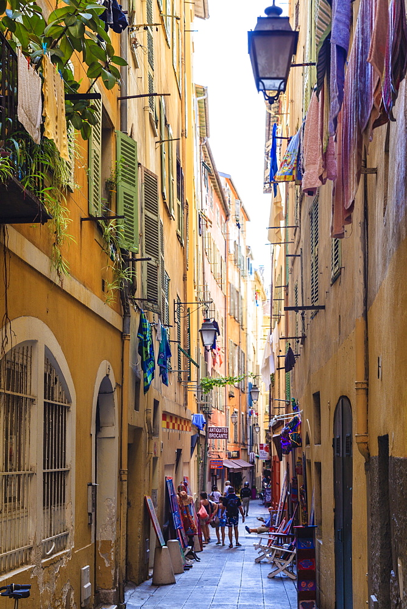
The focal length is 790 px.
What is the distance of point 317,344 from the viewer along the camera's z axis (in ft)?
41.5

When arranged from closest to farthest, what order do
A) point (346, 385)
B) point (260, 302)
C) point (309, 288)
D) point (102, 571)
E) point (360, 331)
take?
point (360, 331) → point (346, 385) → point (102, 571) → point (309, 288) → point (260, 302)

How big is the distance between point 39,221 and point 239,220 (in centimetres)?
5152

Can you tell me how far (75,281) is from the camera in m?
8.66

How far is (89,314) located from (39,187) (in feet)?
9.38

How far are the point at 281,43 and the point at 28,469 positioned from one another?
4.05 m

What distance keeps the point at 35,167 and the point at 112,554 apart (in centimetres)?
589

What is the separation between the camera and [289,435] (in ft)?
60.5

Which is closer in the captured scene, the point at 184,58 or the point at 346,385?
the point at 346,385

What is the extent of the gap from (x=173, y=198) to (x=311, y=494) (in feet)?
27.4

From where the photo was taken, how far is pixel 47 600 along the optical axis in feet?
23.8

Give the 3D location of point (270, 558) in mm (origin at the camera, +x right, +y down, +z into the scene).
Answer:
(1453, 5477, 17125)

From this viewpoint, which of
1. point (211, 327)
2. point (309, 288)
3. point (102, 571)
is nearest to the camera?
point (102, 571)

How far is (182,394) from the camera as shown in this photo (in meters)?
22.6

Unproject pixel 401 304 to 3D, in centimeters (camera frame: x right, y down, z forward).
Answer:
(132, 0, 529)

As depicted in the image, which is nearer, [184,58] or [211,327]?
[211,327]

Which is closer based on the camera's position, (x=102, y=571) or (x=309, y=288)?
(x=102, y=571)

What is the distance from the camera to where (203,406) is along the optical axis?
31453mm

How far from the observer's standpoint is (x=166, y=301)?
1777 cm

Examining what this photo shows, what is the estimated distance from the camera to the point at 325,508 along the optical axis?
36.2 ft

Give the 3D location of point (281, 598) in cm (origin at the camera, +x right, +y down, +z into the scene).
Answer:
(126, 478, 1291)

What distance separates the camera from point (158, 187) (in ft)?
53.0

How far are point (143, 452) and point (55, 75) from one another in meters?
9.34
